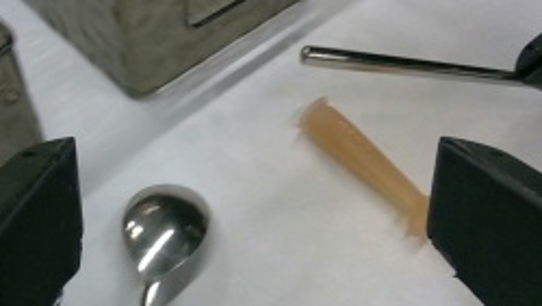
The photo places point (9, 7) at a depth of 27.6cm.
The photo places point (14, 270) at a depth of 6.6cm.
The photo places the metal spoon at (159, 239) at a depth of 19.4cm.
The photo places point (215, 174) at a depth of 22.7cm.
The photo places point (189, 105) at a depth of 25.0cm.
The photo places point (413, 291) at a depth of 20.8cm.
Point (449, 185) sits 9.5cm from the camera.
